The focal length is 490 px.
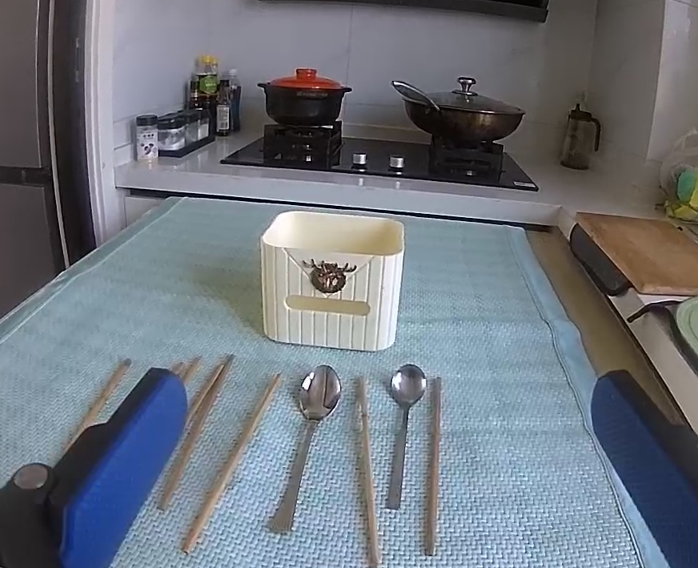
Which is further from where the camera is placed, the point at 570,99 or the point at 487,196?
the point at 570,99

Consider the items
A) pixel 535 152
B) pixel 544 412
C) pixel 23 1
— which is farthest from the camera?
pixel 535 152

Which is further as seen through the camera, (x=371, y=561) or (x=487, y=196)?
(x=487, y=196)

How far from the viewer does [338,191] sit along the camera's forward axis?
39.57 inches

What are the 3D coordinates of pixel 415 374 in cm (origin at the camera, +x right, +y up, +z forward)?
(6.8, -9.5, 50.3)

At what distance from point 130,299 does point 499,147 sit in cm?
92.4

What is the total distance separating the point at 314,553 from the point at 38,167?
1115 mm

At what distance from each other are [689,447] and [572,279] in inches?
30.00

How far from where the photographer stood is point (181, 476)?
0.386 meters

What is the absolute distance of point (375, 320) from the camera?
0.557 metres

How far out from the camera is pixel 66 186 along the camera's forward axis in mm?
1017

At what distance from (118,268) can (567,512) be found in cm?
69.1

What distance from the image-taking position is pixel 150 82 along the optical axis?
3.743 ft

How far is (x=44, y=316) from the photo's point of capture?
58.0 centimetres

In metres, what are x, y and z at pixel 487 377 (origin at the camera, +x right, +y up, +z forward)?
(0.155, -0.109, 0.536)

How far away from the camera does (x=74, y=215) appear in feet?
3.431

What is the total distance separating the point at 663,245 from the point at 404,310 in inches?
18.20

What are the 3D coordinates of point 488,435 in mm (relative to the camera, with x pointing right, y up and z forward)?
(132, -149, 449)

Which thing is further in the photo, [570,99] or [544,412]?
[570,99]

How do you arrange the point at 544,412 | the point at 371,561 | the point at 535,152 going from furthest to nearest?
1. the point at 535,152
2. the point at 544,412
3. the point at 371,561

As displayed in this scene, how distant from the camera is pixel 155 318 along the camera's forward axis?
2.008 ft

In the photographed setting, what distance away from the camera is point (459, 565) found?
320mm

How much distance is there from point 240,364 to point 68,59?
0.833 meters
